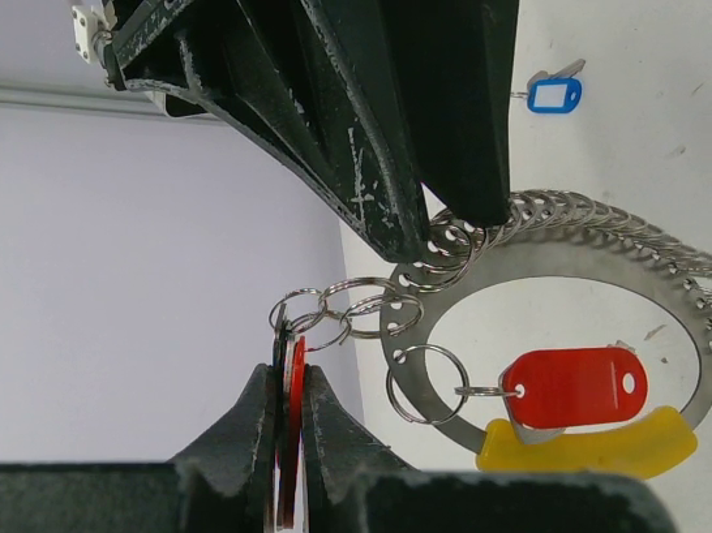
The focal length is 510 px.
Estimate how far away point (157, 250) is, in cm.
76.4
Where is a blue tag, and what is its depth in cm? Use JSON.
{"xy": [550, 94], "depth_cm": 35.5}
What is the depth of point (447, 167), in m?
0.151
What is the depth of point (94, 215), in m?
0.763
